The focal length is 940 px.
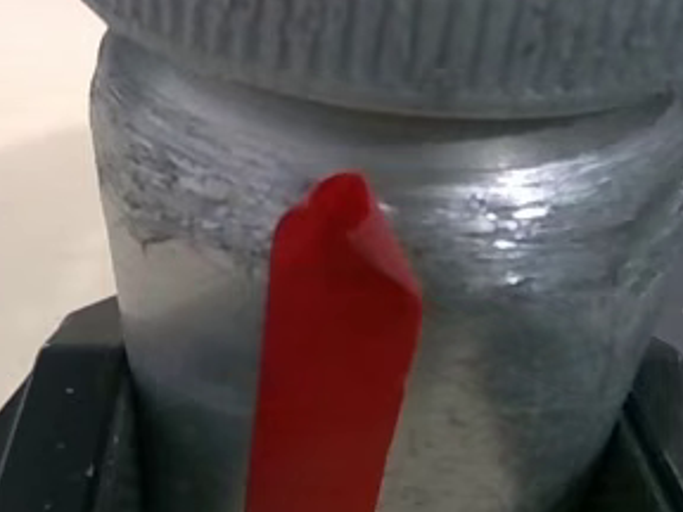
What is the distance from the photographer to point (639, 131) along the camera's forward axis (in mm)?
61

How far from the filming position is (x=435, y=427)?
6.3 centimetres

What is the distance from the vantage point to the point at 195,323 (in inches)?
2.51

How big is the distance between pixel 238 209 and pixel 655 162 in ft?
0.089

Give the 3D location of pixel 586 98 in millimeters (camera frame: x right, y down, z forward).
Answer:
(14, -9, 56)

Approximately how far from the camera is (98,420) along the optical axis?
6.8 centimetres

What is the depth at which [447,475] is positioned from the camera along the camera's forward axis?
0.065 metres

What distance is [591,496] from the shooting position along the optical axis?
77 millimetres

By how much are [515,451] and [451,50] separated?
29 mm

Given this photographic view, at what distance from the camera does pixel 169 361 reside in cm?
6.7

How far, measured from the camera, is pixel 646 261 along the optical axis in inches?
2.53

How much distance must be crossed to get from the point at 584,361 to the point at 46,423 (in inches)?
1.52

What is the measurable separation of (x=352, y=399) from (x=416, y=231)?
0.47 inches

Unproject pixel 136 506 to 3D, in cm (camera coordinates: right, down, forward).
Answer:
(-1.7, 2.1, 7.6)

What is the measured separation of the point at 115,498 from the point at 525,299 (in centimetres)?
3.3

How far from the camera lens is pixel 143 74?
0.200ft

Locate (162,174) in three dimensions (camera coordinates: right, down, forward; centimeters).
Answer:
(-1.2, -0.5, 6.1)
